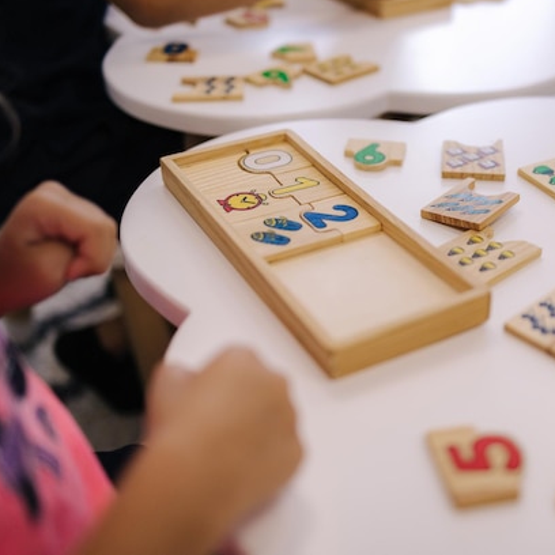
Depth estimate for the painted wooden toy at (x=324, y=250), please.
Roughly 69.7 cm.
